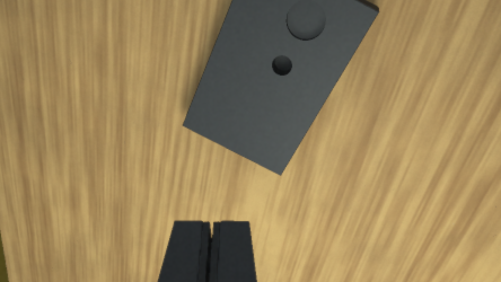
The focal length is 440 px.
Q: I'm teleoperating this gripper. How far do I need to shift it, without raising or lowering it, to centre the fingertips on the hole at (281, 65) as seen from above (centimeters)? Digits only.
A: 0.8
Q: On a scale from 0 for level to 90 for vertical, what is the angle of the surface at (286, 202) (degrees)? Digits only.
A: 0
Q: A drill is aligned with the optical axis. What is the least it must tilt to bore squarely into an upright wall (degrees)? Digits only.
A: 61
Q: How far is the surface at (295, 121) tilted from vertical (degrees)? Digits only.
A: 90
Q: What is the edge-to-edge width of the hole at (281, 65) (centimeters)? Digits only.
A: 1.2
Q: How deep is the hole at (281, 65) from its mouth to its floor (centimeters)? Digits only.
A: 0.9
